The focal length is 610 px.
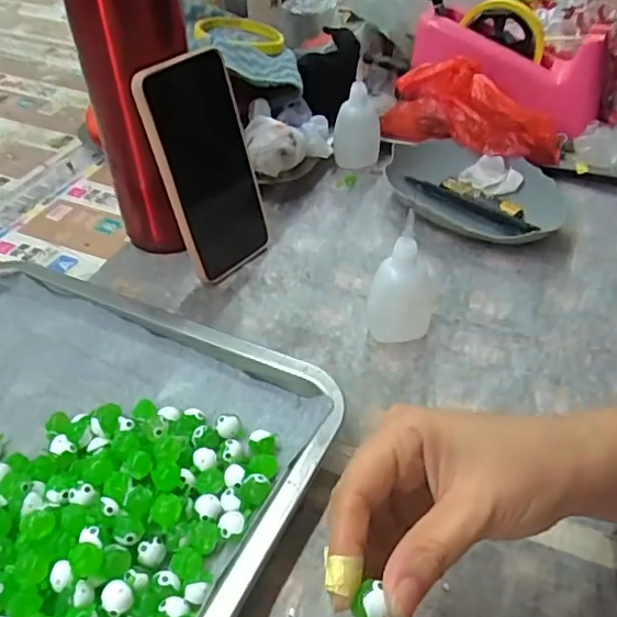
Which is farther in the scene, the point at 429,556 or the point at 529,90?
the point at 529,90

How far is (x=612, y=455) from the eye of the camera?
252 mm

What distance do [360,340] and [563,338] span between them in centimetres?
14.3

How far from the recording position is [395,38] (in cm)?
68.3

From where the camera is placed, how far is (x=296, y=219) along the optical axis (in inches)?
21.53

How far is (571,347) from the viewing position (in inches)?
16.72

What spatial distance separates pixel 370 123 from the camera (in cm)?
59.0

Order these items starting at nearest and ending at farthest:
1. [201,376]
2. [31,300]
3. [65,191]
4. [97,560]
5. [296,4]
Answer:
1. [97,560]
2. [201,376]
3. [31,300]
4. [65,191]
5. [296,4]

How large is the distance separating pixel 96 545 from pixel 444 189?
1.345 feet

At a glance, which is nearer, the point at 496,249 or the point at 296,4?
the point at 496,249

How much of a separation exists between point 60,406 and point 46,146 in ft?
1.20

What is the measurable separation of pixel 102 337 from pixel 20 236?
0.532ft

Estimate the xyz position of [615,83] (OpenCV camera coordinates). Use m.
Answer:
(0.312, -0.228, 0.621)

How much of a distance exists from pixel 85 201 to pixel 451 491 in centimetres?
46.6

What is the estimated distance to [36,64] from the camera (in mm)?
816

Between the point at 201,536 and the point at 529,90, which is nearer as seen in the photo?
the point at 201,536

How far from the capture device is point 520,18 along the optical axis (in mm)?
612

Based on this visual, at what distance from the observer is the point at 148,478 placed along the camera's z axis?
33.6 cm

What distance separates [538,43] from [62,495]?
0.58 metres

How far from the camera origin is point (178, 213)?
17.91 inches

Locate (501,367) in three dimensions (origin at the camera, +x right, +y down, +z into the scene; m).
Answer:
(0.130, 0.040, 0.414)

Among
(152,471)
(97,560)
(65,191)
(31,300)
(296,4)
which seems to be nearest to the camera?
(97,560)

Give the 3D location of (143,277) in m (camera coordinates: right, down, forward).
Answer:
(-0.134, -0.025, 0.494)
